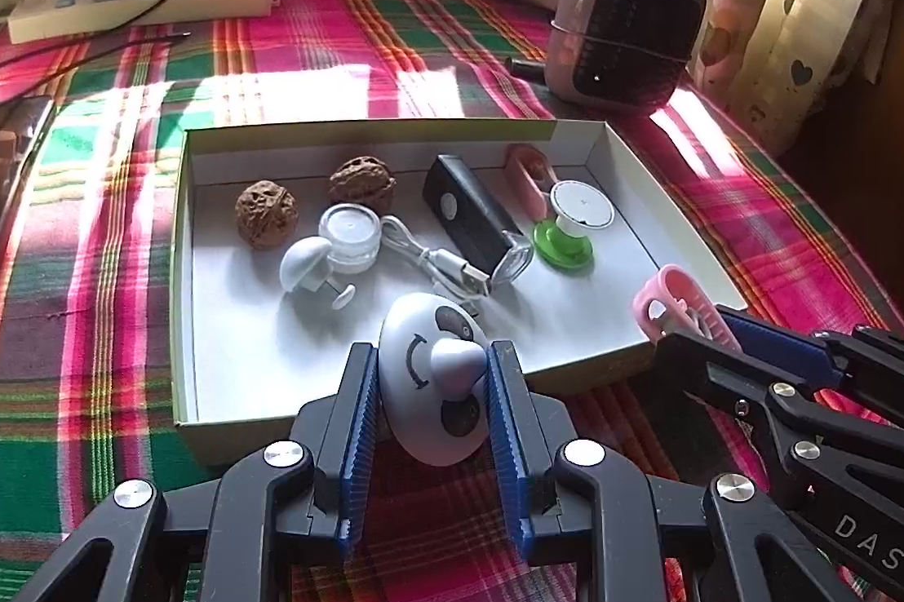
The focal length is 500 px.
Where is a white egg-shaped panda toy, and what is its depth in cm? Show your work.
Location: (428, 346)
Edges: (430, 293), (434, 465)
Size in pixels = sqrt((434 - 430)^2 + (465 - 293)^2) = 172 px
Actual size ≈ 4.4 cm
Depth = focal length * actual size / size in pixels = 500 * 4.4 / 172 = 12.8 cm
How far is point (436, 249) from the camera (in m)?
0.239
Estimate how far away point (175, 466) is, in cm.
14.4
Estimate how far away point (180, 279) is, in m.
0.171
